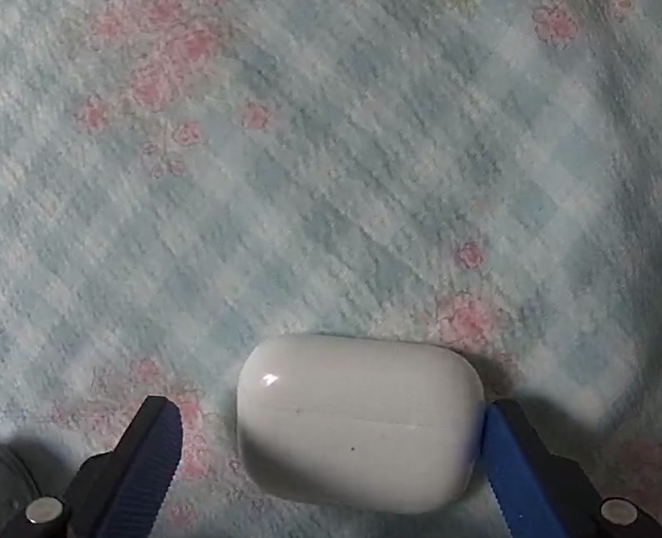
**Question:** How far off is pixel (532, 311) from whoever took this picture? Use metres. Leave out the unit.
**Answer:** 0.11

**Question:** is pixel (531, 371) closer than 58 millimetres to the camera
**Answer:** no

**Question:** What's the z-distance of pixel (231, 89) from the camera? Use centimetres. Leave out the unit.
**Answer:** 12

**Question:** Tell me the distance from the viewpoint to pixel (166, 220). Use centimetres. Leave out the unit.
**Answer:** 12

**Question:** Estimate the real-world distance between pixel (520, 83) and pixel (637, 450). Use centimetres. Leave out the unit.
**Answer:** 10

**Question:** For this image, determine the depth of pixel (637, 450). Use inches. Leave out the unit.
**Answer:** 4

